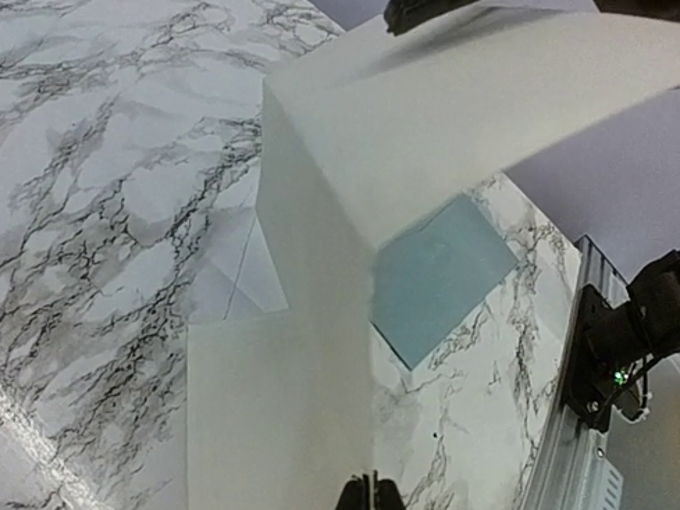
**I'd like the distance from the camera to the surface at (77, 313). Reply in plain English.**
Approximately 22.6 centimeters.

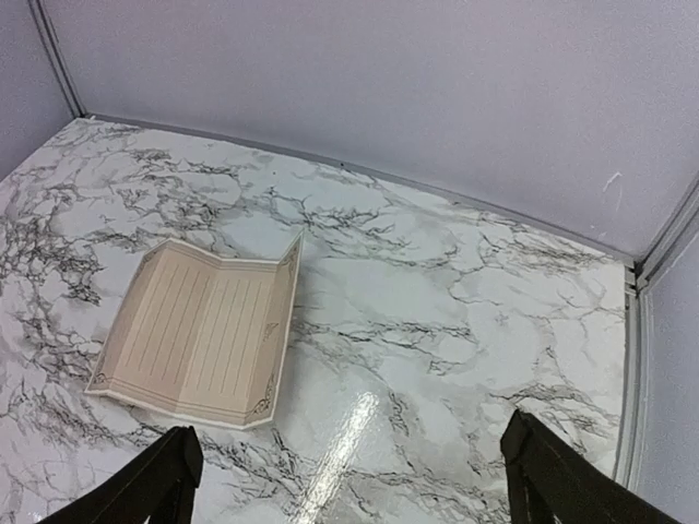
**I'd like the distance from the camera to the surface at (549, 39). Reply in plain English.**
Approximately 28.9 centimeters.

